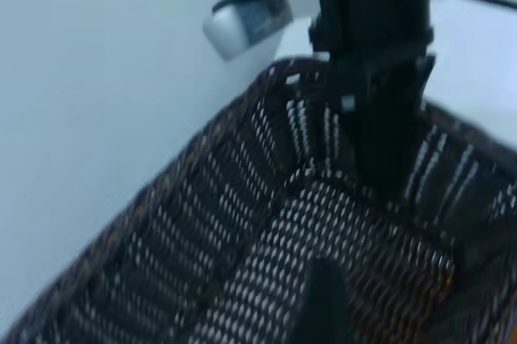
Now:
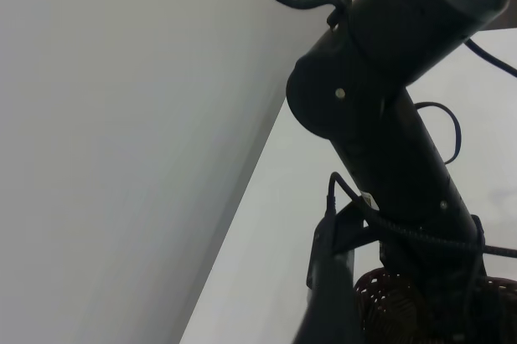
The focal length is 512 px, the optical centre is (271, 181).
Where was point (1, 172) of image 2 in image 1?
out of view
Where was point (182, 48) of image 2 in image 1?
[159, 25]
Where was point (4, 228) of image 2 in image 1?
out of view
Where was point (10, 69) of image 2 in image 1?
out of view
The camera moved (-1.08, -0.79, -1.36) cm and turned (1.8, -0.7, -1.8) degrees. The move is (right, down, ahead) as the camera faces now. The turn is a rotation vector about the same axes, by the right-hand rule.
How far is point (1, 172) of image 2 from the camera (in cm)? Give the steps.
In image 1: out of view, so can't triangulate
Depth by eye: about 49.0 cm
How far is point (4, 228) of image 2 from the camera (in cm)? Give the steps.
In image 1: out of view, so can't triangulate
Depth by eye: about 49.9 cm
